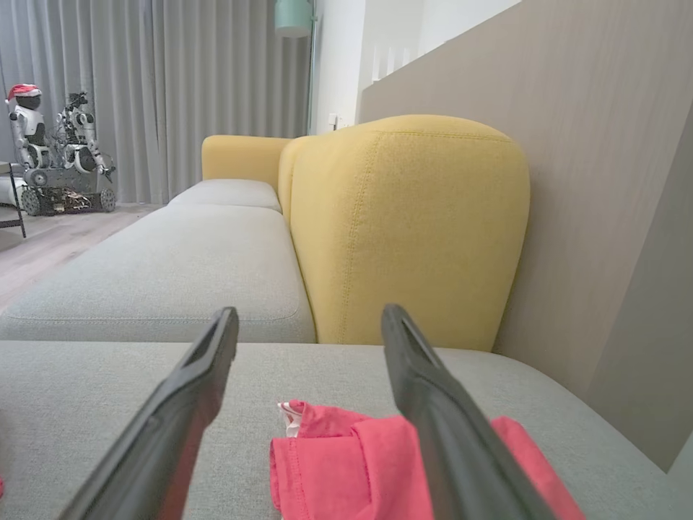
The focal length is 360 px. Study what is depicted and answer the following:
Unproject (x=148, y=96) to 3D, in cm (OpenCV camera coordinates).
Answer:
(-184.7, -153.4, 323.7)

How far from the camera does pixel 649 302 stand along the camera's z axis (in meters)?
0.48

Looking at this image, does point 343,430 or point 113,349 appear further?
point 113,349

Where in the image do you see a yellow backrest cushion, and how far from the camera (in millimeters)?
(413, 231), 549 millimeters

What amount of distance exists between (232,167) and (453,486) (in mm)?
2974

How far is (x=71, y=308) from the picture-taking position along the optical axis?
21.64 inches

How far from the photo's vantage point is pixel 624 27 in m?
0.49

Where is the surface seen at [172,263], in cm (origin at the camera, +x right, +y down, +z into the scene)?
(-36.8, 0.7, 71.9)

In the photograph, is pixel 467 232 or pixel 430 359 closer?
pixel 430 359

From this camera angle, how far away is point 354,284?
0.57 m

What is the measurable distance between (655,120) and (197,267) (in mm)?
739

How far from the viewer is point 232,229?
1078mm

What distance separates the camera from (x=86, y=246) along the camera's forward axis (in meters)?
1.97

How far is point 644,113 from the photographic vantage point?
1.502 feet

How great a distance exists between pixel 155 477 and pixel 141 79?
401.7 cm

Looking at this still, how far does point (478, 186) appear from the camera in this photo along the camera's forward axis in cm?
55.2

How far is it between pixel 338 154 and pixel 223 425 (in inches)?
19.49

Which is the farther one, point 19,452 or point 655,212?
point 655,212
